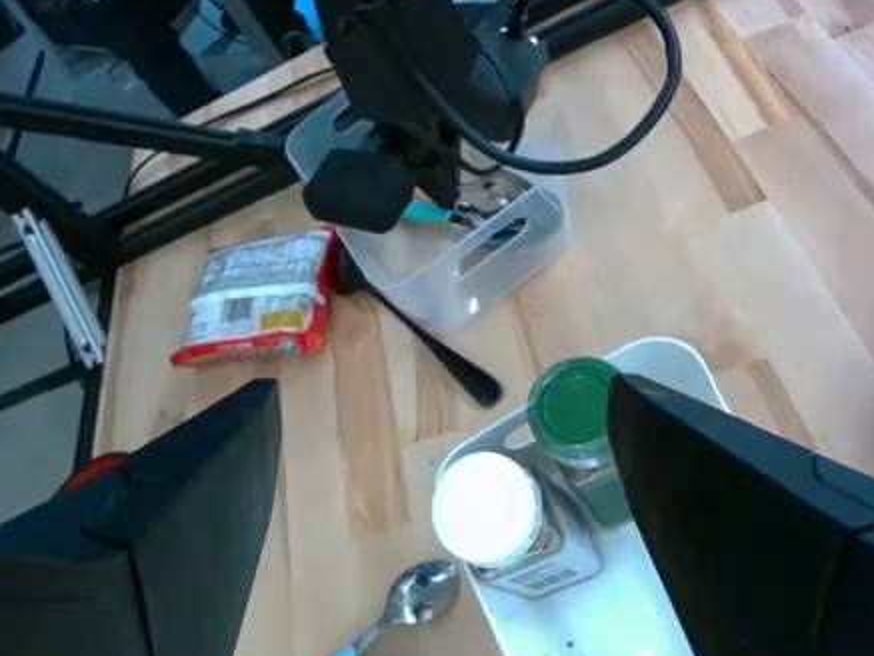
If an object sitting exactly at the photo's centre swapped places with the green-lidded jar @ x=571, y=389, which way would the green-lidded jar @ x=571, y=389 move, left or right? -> left
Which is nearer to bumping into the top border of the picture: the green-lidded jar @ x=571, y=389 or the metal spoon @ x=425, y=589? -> the green-lidded jar
